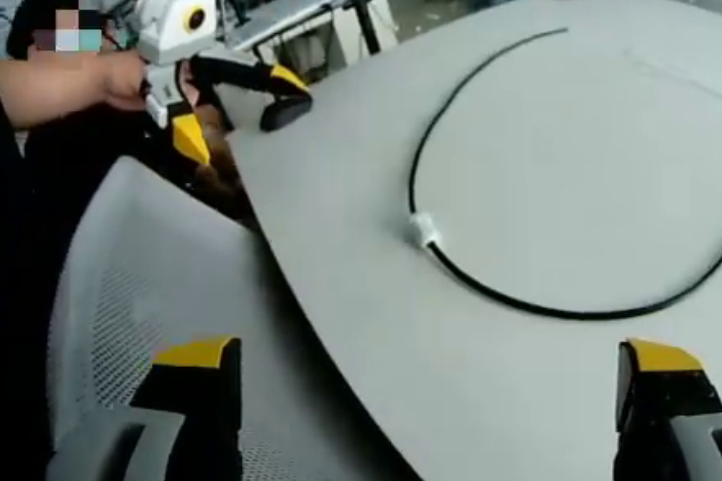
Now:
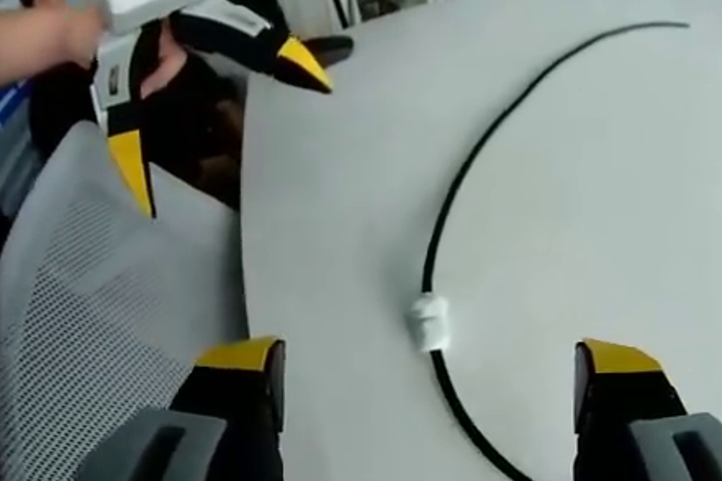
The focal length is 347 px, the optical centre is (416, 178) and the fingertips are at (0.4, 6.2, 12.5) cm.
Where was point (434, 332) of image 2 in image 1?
[426, 232]
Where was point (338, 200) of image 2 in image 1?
[331, 188]
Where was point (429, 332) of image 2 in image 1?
[423, 232]
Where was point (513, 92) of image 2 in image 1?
[442, 100]
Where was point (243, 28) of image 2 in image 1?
[243, 62]
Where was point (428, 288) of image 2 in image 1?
[414, 210]
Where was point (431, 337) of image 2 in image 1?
[425, 235]
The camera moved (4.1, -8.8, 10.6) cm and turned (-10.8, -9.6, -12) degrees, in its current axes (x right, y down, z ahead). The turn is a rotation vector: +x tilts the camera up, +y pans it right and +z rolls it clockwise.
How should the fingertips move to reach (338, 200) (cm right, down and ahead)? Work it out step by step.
Match in image 1: (331, 188)
Lens distortion: small
With the camera's turn undone = (331, 188) rotated by (10.8, 9.6, 12) degrees = (396, 111)
Disparity in y = 111 - 200 = -89 px
Pixels from centre = 111 - 178 = -67 px
Depth = (focal length · move down - pixels from centre · move ahead) / disparity = (347 · (-8.8) - (-67) · 10.6) / (-89) = (-3053.6 - (-710.2)) / (-89) = -2343.4 / (-89) = 26.3 cm
Right of the camera ≈ -6.1 cm
Down from the camera ≈ 1.7 cm
From the fingertips = (right, down, depth) - fingertips = (-6.1, 1.7, 26.3) - (0.4, 6.2, 12.5) = (-6.5, -4.5, 13.8) cm
Would closing now pinch that exact spot? no
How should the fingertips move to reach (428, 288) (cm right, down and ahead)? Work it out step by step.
Match in image 1: (414, 210)
Lens distortion: small
With the camera's turn undone = (414, 210) rotated by (10.8, 9.6, 12) degrees = (473, 150)
Disparity in y = 150 - 288 = -138 px
Pixels from centre = 150 - 178 = -28 px
Depth = (focal length · move down - pixels from centre · move ahead) / disparity = (347 · (-8.8) - (-28) · 10.6) / (-138) = (-3053.6 - (-296.8)) / (-138) = -2756.8 / (-138) = 20.0 cm
Right of the camera ≈ 0.7 cm
Down from the camera ≈ 6.6 cm
From the fingertips = (right, down, depth) - fingertips = (0.7, 6.6, 20.0) - (0.4, 6.2, 12.5) = (0.3, 0.4, 7.5) cm
Would closing now pinch that exact spot? no
